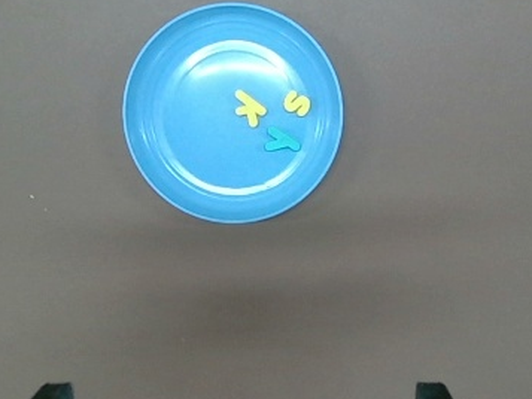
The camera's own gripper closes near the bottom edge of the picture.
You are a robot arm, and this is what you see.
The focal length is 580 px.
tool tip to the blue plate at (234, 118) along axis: 380 millimeters.
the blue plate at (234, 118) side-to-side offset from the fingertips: 35 millimeters to the left.
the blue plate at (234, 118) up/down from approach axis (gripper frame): 84 millimeters up.
